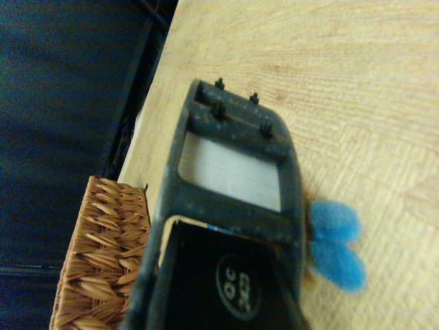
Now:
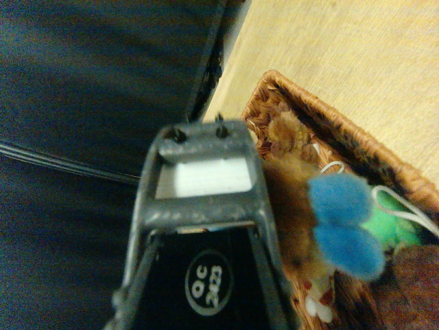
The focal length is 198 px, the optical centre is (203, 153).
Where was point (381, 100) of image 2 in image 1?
[156, 192]
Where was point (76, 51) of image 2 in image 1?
out of view
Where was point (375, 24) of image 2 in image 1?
[163, 142]
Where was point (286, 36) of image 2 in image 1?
[147, 136]
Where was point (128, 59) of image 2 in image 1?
[29, 150]
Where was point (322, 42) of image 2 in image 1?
[153, 147]
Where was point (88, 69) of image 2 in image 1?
out of view
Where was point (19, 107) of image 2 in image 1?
out of view
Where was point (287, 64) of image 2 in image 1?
[144, 157]
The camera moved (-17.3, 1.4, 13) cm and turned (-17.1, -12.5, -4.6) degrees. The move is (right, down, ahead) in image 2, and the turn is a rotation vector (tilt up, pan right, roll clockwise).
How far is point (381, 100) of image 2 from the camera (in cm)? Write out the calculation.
In image 1: (156, 192)
Lens distortion: too large to triangulate
Estimated depth: about 18.4 cm
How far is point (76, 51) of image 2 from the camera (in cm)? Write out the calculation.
In image 1: out of view, so can't triangulate
Estimated depth: about 49.3 cm
